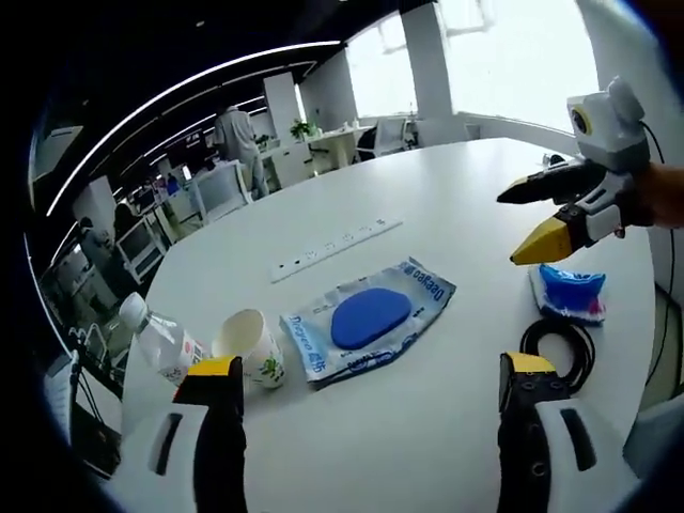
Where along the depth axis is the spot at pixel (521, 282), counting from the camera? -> I'd say 0.28 m.
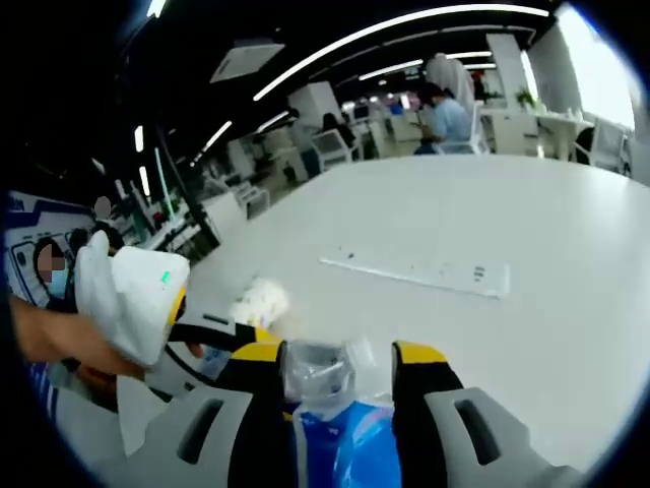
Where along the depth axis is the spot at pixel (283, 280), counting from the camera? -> I'd say 0.36 m.
